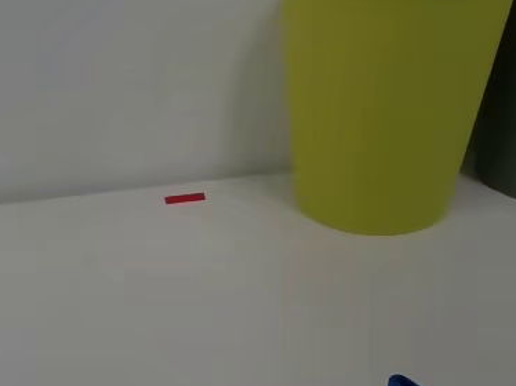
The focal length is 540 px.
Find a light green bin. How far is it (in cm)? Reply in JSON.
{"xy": [392, 95], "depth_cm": 44.4}
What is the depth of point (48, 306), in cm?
47.1
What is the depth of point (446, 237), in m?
0.517
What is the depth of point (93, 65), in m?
0.582
